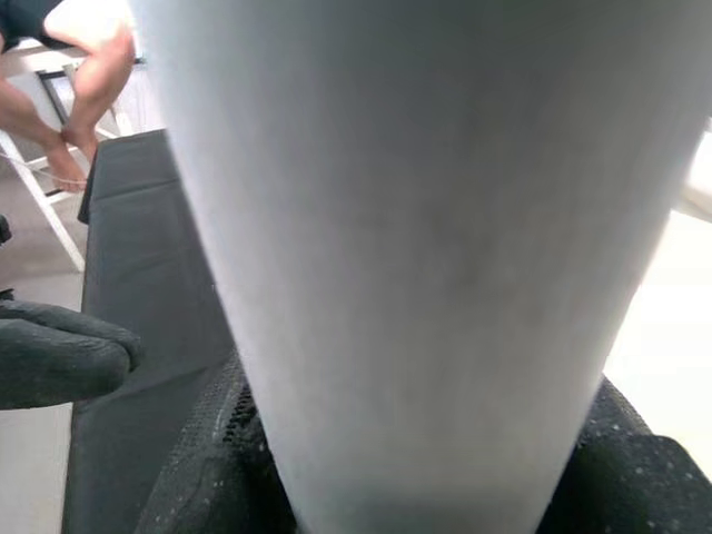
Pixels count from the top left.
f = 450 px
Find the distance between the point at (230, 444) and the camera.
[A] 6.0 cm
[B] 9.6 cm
[A]

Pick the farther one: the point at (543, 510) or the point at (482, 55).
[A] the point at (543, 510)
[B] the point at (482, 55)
[A]

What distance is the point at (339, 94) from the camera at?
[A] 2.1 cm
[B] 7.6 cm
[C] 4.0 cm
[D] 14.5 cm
[C]

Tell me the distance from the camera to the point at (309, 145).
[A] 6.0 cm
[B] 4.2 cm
[B]

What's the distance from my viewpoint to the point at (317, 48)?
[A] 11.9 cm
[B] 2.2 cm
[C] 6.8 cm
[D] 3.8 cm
[D]

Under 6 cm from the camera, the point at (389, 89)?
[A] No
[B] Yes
[B]

